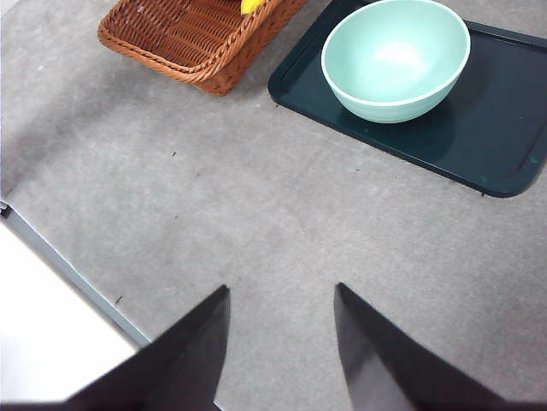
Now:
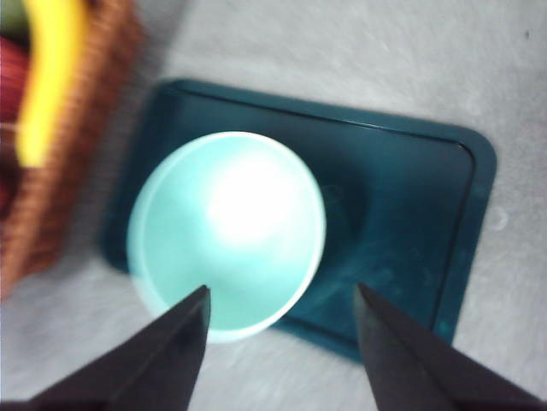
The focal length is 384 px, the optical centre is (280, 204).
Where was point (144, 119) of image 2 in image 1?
[325, 15]
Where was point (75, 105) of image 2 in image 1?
out of view
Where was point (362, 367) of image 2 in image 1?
[459, 185]
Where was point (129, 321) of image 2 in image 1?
[276, 135]
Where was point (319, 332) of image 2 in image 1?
[430, 156]
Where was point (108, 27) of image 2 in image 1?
out of view
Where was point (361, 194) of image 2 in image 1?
[485, 77]
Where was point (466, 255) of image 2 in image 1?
out of view
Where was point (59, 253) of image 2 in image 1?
[233, 88]
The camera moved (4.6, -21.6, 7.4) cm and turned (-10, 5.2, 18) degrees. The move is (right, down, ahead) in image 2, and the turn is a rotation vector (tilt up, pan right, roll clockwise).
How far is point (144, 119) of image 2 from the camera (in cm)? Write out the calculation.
In image 1: (325, 15)
Lens distortion: small
Corrected for the turn = (325, 15) rotated by (10, -5.2, -18) degrees = (215, -76)
Shift in y = -76 - 119 = -195 px
Pixels from centre = -76 - 204 = -280 px
Depth = (focal length · move down - pixels from centre · move ahead) / shift = (384 · (-21.6) - (-280) · 7.4) / (-195) = (-8294.4 - (-2072)) / (-195) = -6222.4 / (-195) = 31.9 cm
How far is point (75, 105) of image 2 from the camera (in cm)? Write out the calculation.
In image 1: out of view, so can't triangulate
Estimated depth ≈ 27.4 cm
